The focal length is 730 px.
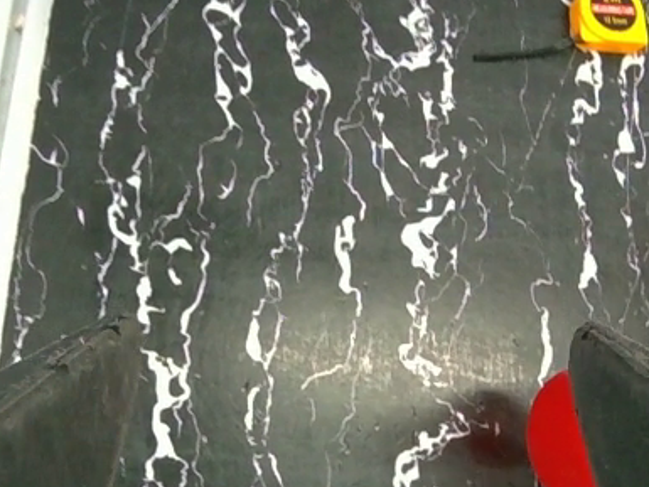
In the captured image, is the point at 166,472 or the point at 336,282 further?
the point at 336,282

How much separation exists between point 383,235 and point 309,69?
129 millimetres

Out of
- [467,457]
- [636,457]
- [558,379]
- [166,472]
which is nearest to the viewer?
[636,457]

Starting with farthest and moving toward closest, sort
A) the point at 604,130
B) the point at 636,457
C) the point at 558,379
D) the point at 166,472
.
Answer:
the point at 604,130
the point at 166,472
the point at 558,379
the point at 636,457

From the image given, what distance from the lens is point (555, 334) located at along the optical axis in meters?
0.497

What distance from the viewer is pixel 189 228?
0.473 metres

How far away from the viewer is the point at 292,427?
452mm

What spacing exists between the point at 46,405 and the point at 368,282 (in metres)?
0.382

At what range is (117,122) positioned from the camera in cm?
48.3

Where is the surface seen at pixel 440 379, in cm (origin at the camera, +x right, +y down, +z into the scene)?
(7.7, 9.0, 47.5)

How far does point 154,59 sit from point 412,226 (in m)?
0.208

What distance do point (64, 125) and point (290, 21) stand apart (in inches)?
6.75

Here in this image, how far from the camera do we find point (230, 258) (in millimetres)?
472

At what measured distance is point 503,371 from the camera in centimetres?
48.4

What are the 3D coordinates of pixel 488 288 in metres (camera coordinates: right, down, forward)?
(0.113, 0.031, 0.497)

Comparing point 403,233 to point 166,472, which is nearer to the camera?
point 166,472

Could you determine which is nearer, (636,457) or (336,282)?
(636,457)

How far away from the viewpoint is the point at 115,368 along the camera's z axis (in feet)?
0.457

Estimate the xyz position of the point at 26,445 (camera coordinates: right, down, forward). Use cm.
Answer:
(-4.1, 2.8, 10.3)

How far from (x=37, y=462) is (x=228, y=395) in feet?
1.151

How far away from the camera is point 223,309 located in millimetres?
464

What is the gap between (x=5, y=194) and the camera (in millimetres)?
465

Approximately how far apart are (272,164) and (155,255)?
9.8 cm
